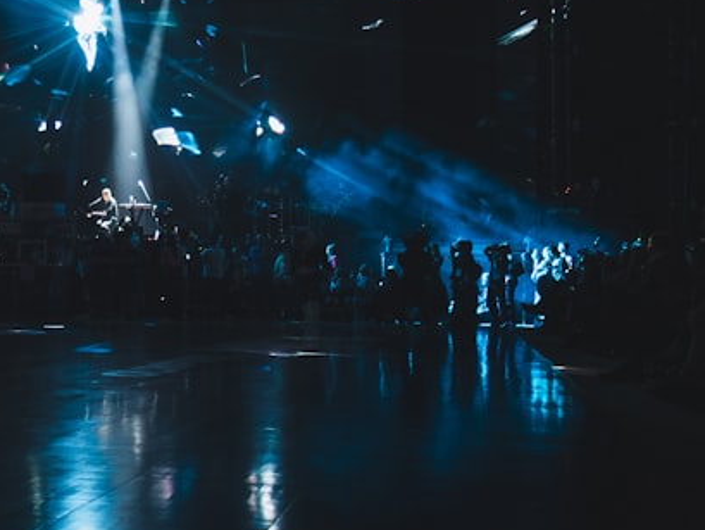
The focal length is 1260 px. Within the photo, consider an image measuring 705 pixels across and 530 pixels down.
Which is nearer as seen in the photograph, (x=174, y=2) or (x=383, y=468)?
(x=383, y=468)

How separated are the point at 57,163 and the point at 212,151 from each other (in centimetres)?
306

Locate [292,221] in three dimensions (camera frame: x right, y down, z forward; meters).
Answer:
(-1.06, -0.75, 21.94)

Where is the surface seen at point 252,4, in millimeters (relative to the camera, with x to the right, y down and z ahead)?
(-1824, -4769, 22847)

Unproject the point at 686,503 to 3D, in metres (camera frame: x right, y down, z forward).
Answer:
(0.96, 0.69, 3.86)

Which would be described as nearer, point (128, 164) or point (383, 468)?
point (383, 468)

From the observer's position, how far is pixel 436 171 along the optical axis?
22004mm

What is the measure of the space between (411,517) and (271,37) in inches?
791

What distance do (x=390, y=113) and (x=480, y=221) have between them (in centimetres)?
251

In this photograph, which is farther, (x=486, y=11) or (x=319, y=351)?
(x=486, y=11)

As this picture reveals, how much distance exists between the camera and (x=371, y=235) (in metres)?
22.0

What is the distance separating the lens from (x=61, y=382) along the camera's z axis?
720 cm

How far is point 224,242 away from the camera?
70.0 feet

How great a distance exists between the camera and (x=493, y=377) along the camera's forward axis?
878 centimetres

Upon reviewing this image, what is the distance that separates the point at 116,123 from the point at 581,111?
9.92m

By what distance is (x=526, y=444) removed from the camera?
5.12m

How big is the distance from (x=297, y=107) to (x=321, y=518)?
65.3ft

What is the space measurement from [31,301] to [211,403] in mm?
14366

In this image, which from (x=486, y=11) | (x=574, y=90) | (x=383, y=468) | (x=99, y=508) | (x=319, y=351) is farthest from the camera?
(x=486, y=11)

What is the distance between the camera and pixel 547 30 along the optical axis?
18065 millimetres

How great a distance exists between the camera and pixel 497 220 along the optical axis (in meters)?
21.6

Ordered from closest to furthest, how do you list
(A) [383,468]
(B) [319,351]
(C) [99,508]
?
(C) [99,508] < (A) [383,468] < (B) [319,351]

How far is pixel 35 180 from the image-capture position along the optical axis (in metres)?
21.1
